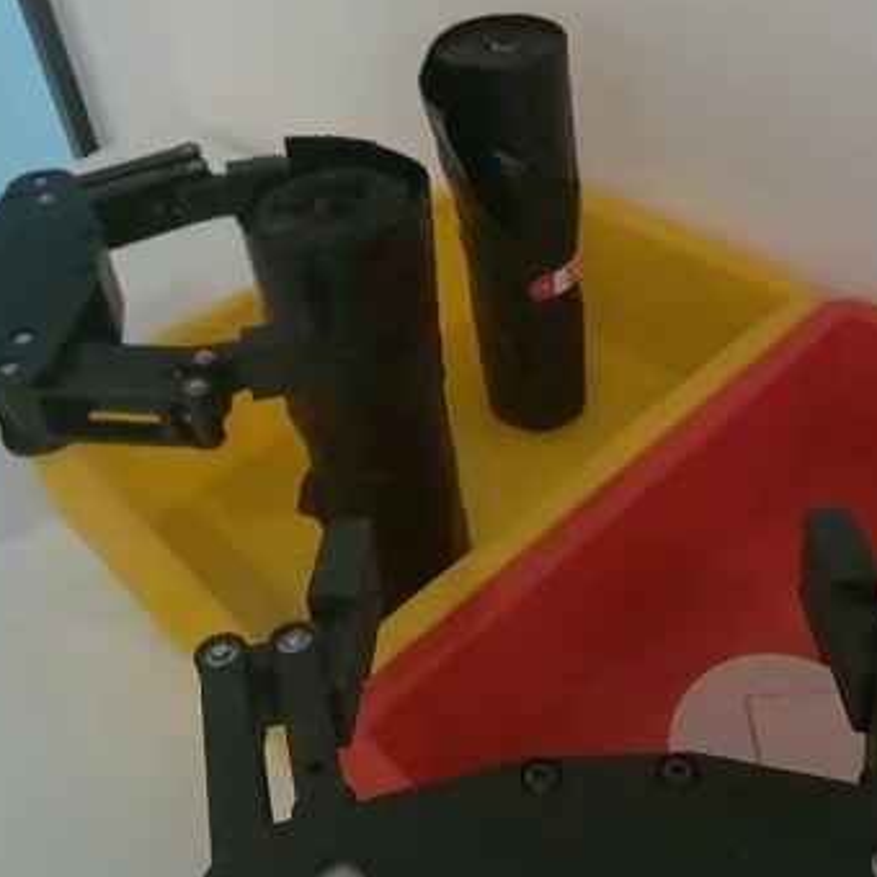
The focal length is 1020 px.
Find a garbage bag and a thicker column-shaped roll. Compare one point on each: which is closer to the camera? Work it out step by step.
Garbage bag: pixel (496, 145), depth ≈ 33.2 cm
Thicker column-shaped roll: pixel (364, 326), depth ≈ 25.6 cm
Depths: 25.6 < 33.2
Answer: thicker column-shaped roll
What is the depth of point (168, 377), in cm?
23.0
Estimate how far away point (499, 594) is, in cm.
27.3
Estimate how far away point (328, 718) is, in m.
0.14
